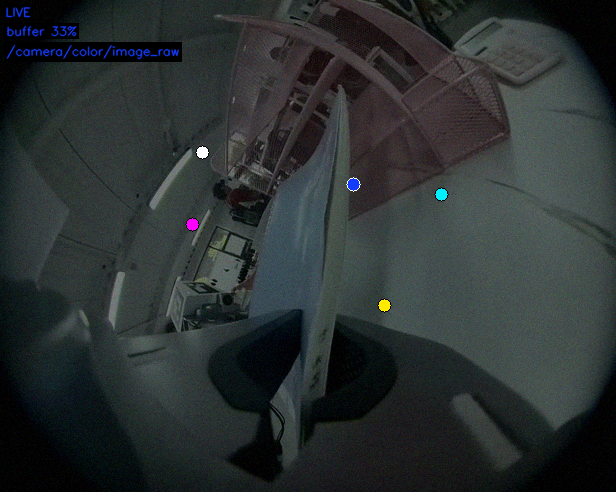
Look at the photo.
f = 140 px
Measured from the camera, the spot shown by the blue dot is 21 centimeters away.
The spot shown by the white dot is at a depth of 267 centimeters.
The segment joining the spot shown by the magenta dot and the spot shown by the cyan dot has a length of 482 centimeters.
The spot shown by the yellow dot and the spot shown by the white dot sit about 423 centimeters from each other.
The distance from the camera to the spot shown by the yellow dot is 15 centimeters.
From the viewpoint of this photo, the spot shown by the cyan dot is 13 centimeters away.
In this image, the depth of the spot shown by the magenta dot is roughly 345 centimeters.
